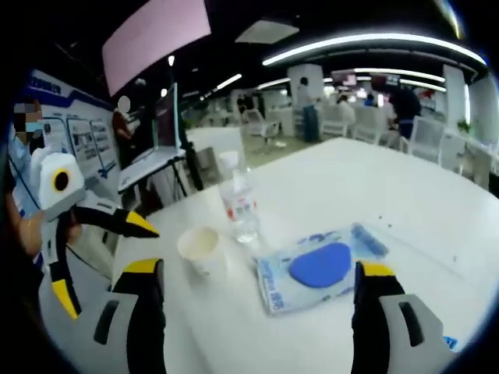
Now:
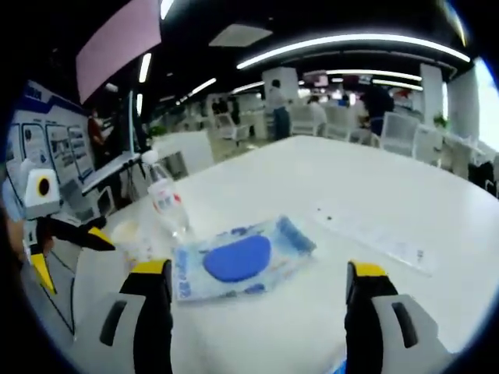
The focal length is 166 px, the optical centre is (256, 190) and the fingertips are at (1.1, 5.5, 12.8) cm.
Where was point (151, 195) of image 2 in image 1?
[227, 201]
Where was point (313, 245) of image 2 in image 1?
[387, 250]
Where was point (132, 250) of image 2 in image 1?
[210, 263]
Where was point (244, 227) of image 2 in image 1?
[321, 234]
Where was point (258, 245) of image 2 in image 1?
[339, 252]
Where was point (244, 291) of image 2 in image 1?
[337, 296]
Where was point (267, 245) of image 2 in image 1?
[347, 252]
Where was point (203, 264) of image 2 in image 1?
[288, 272]
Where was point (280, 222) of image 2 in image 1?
[354, 229]
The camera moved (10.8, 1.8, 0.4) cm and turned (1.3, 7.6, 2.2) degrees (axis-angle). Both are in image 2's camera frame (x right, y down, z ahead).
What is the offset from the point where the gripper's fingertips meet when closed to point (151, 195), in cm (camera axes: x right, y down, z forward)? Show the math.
Same point in image 1: (227, 201)
Lens distortion: too large to triangulate
Depth by eye ≈ 25.2 cm
Right of the camera ≈ -18.8 cm
Down from the camera ≈ 1.0 cm
From the fingertips = (right, down, depth) - fingertips = (-18.8, 1.0, 25.2) - (1.1, 5.5, 12.8) = (-19.9, -4.5, 12.4) cm
Would the fingertips close on that exact spot? no
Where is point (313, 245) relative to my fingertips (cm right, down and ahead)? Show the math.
Same point in image 1: (387, 250)
Lens distortion: too large to triangulate
Depth by eye ≈ 21.3 cm
Right of the camera ≈ 7.9 cm
Down from the camera ≈ 7.7 cm
From the fingertips = (right, down, depth) - fingertips = (7.9, 7.7, 21.3) - (1.1, 5.5, 12.8) = (6.8, 2.2, 8.5) cm
Would the fingertips close on that exact spot? no
